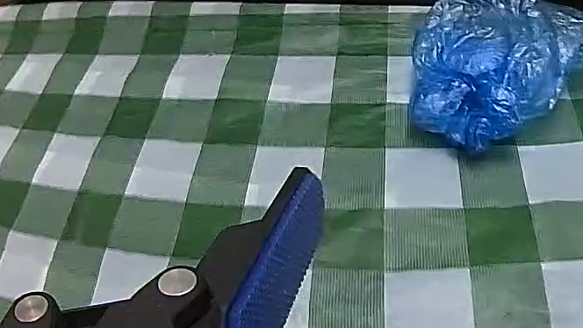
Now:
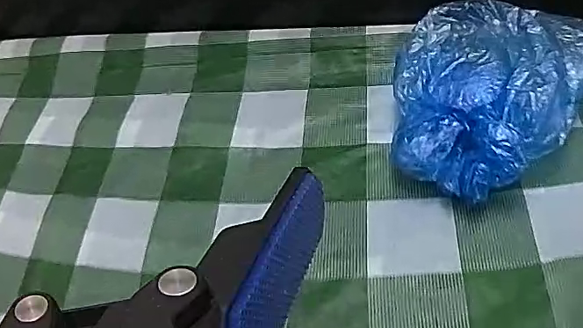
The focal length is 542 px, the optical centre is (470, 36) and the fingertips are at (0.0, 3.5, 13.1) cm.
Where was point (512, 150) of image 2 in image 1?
[509, 108]
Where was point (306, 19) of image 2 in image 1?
out of view
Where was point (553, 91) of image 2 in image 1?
[546, 64]
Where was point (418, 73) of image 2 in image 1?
[434, 44]
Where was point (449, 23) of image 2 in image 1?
[462, 5]
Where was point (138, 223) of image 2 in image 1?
[183, 162]
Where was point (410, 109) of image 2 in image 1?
[426, 73]
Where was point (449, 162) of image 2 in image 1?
[456, 117]
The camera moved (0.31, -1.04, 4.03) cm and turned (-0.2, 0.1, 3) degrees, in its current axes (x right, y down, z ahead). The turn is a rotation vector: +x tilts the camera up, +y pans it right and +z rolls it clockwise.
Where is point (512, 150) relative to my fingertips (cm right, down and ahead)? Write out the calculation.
Same point in image 1: (509, 108)
Lens distortion: small
With the camera's turn undone = (509, 108) rotated by (0.2, -0.1, -3) degrees = (512, 104)
Shift in y = 104 - 150 = -46 px
Pixels from centre = 104 - 36 = 68 px
Depth = (focal length * move down - pixels from centre * move ahead) / shift = (542 * (-1.04) - 68 * 4.03) / (-46) = (-563.68 - 274.04) / (-46) = -837.72 / (-46) = 18.2 cm
Right of the camera = (x - centre x) * depth / focal length = (512 - 470) * 18.2 / 542 = 1.4 cm
Down from the camera = (y - centre y) * depth / focal length = (150 - 36) * 18.2 / 542 = 3.8 cm
From the fingertips = (right, down, depth) - fingertips = (1.4, 3.8, 18.2) - (0.0, 3.5, 13.1) = (1.4, 0.3, 5.1) cm
Between the fingers? no
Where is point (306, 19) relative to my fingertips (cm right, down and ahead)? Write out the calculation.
Same point in image 1: out of view, so can't triangulate
Depth: about 25.3 cm
Right of the camera: about -7.9 cm
Down from the camera: about -0.8 cm
From the fingertips = (right, down, depth) - fingertips = (-7.9, -0.8, 25.3) - (0.0, 3.5, 13.1) = (-7.9, -4.3, 12.2) cm
Between the fingers? no
